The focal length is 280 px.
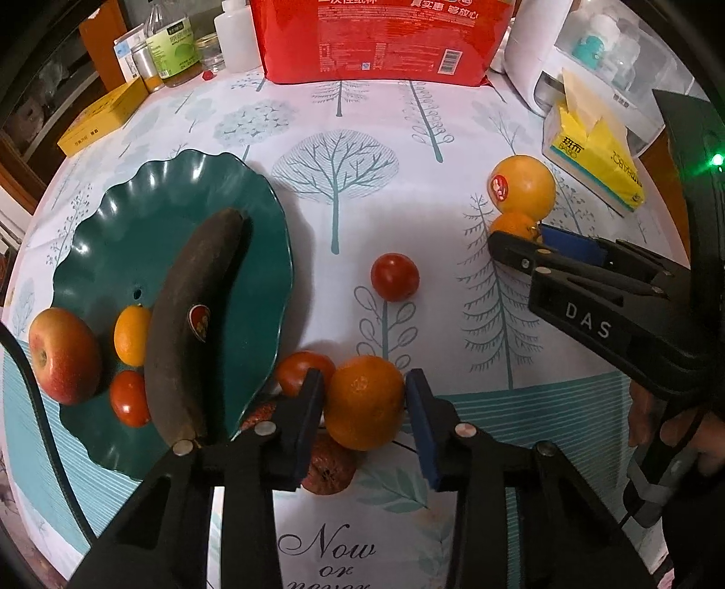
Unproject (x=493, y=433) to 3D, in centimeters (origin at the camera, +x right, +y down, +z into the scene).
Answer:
(8.2, 7.8, 14.5)

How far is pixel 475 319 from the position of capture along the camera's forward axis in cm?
16.7

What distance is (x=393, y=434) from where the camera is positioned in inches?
4.60

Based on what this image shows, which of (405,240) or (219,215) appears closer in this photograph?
(219,215)

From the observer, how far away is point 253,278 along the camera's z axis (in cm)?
15.6

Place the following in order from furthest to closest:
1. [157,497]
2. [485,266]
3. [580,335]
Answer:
[485,266]
[580,335]
[157,497]

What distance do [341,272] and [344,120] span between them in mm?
161

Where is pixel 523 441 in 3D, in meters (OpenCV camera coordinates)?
(0.105, 0.087, 0.143)

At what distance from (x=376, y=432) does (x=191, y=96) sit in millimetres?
440

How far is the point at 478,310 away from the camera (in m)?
0.169

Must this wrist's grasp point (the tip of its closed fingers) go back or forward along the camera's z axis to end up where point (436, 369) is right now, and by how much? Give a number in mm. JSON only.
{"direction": "forward", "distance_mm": 26}

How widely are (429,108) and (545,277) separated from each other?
0.246 m

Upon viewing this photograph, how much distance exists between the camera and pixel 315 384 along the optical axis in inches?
4.22

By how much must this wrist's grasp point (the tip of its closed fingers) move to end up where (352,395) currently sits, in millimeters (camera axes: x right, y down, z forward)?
(-3, 2, -19)

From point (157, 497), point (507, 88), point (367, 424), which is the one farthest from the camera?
point (507, 88)

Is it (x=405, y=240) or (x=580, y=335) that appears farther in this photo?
(x=405, y=240)

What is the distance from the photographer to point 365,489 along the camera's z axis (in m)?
0.134

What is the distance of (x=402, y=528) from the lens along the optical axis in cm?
12.6

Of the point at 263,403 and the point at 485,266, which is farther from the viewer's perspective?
the point at 485,266

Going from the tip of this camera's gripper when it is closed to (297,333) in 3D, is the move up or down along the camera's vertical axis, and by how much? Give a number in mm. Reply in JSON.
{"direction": "up", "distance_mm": 19}

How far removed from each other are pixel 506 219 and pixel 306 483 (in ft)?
0.631

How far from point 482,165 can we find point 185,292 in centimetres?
24.9

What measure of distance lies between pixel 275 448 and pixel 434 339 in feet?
0.376

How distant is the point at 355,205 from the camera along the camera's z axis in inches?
7.39

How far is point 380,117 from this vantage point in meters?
0.223

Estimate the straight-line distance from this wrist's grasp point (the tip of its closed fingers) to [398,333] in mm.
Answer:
43

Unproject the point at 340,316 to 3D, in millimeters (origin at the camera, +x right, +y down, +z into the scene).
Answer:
(-12, 6, 163)
